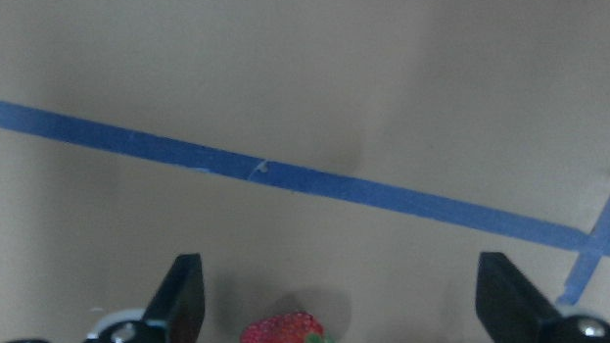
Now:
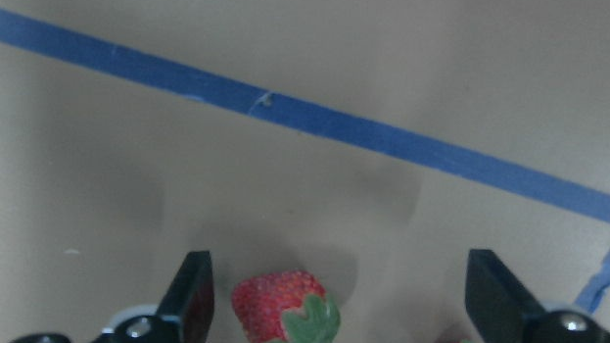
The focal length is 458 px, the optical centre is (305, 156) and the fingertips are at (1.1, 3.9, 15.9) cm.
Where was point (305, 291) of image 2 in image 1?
[306, 331]
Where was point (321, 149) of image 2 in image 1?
[312, 205]
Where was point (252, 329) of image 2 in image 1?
out of view
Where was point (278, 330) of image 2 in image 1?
out of view
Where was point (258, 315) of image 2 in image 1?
out of view
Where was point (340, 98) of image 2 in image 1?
[325, 161]
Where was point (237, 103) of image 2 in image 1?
[238, 171]
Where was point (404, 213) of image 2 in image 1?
[389, 253]
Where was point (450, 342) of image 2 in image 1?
out of view
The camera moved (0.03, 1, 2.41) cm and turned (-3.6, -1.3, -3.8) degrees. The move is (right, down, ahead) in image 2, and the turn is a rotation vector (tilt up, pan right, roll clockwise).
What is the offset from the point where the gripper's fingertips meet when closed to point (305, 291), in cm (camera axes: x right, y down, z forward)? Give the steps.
In image 1: (306, 331)
Lens distortion: small
With the camera's turn undone = (306, 331) rotated by (3.6, 1.3, 3.8) degrees = (306, 299)
Parallax in y = 299 - 291 = 8 px, too small to triangulate
Estimated depth: about 14.7 cm
Right of the camera = (x - centre x) * depth / focal length = (305 - 305) * 14.7 / 458 = 0.0 cm
Down from the camera = (y - centre y) * depth / focal length = (291 - 156) * 14.7 / 458 = 4.3 cm
From the fingertips = (right, down, depth) - fingertips = (0.0, 4.3, 14.7) - (1.1, 3.9, 15.9) = (-1.1, 0.4, -1.2) cm
Between the fingers? yes
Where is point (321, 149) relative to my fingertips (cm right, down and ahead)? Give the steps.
In image 1: (312, 205)
Lens distortion: small
With the camera's turn undone = (312, 205) rotated by (3.6, 1.3, 3.8) degrees = (320, 177)
Parallax in y = 177 - 149 = 28 px
Pixels from centre = 177 - 156 = 21 px
Depth = (focal length * move down - pixels from centre * move ahead) / parallax = (458 * 1 - 21 * 2.41) / 28 = (458 - 50.61) / 28 = 407.39 / 28 = 14.5 cm
Right of the camera = (x - centre x) * depth / focal length = (321 - 305) * 14.5 / 458 = 0.5 cm
Down from the camera = (y - centre y) * depth / focal length = (149 - 156) * 14.5 / 458 = -0.2 cm
From the fingertips = (right, down, depth) - fingertips = (0.5, -0.2, 14.5) - (1.1, 3.9, 15.9) = (-0.6, -4.1, -1.4) cm
Between the fingers? no
